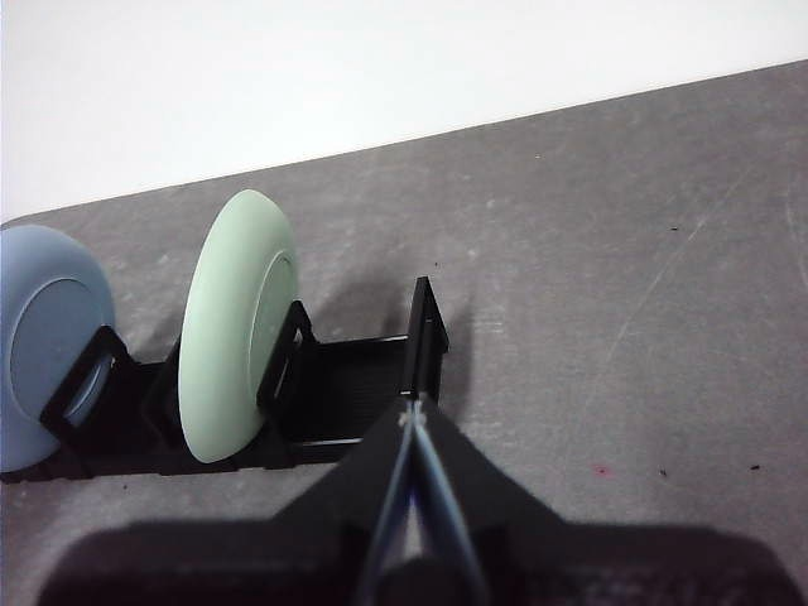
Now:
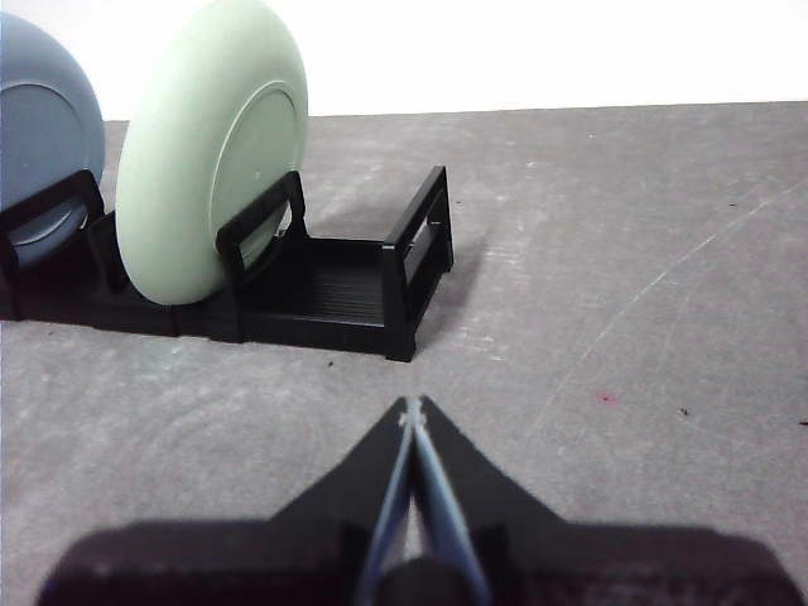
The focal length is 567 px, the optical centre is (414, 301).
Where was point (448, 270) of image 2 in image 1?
[447, 351]
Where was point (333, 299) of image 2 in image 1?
[358, 406]
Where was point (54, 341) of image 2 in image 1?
[132, 495]
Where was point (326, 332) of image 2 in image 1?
hidden
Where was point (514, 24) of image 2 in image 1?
[444, 53]
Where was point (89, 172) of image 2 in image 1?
[106, 326]
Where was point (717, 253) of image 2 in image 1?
[668, 291]
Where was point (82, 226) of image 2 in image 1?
[111, 371]
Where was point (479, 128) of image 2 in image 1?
[433, 161]
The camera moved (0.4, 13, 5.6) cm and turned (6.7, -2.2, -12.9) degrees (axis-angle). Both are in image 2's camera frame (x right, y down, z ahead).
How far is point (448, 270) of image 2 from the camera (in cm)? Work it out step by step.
Match in image 1: (447, 351)
Lens distortion: small
Without the rotation = (447, 351) rotated by (-6.7, 2.2, 12.9) degrees = (450, 427)
Disparity in y = 427 - 270 = 157 px
Pixels from centre = 427 - 301 = 126 px
Depth = (focal length * move down - pixels from centre * move ahead) / disparity = (567 * 13 - 126 * 5.6) / 157 = (7371 - 705.6) / 157 = 6665.4 / 157 = 42.5 cm
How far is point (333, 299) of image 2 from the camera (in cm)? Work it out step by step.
Match in image 1: (358, 406)
Lens distortion: small
Without the rotation = (358, 406) rotated by (-6.7, 2.2, 12.9) degrees = (348, 462)
Disparity in y = 462 - 299 = 163 px
Pixels from centre = 462 - 301 = 161 px
Depth = (focal length * move down - pixels from centre * move ahead) / disparity = (567 * 13 - 161 * 5.6) / 163 = (7371 - 901.6) / 163 = 6469.4 / 163 = 39.7 cm
